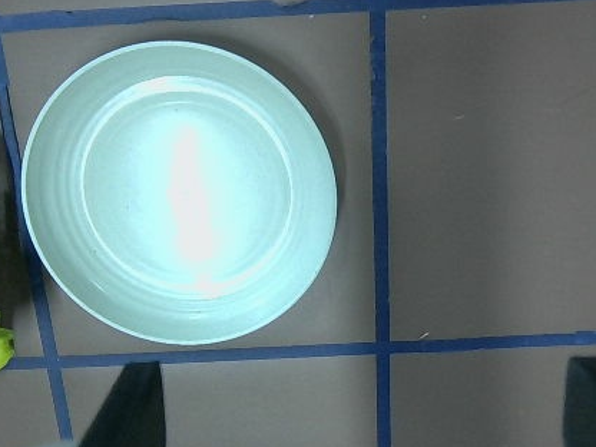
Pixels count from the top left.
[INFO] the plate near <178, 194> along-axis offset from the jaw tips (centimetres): 27.6
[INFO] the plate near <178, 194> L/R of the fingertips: left
